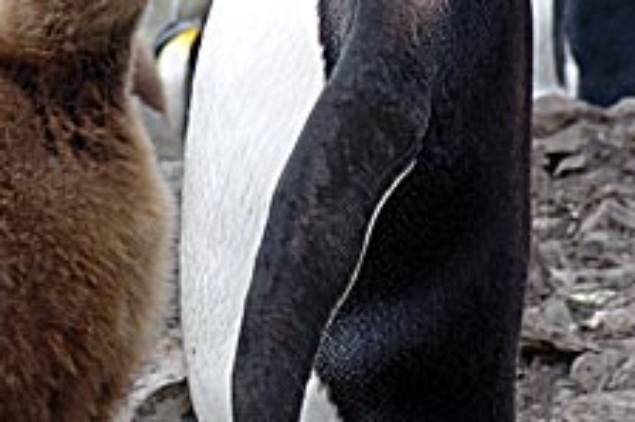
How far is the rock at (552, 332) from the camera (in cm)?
430.9
